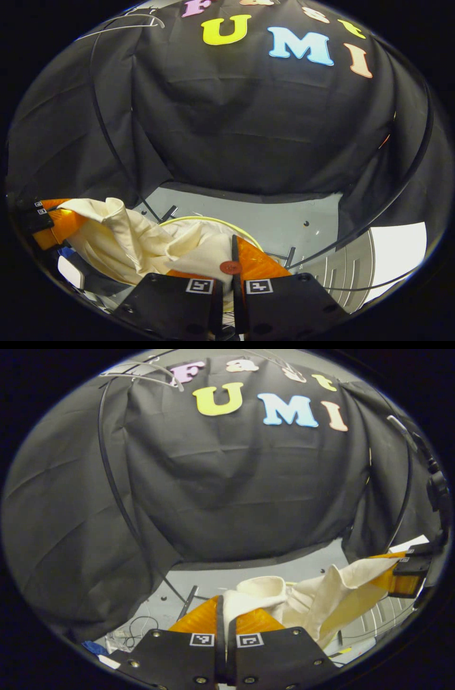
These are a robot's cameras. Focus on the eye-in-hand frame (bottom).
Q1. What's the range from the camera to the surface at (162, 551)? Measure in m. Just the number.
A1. 0.977

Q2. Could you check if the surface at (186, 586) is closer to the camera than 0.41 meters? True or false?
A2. False.

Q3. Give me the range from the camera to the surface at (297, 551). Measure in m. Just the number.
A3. 1.048

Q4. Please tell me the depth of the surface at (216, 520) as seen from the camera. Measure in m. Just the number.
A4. 0.885

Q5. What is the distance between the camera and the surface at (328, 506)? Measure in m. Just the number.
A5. 0.827

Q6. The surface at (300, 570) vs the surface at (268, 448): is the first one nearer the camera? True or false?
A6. False.

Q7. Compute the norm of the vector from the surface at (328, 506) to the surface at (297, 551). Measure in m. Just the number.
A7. 0.449

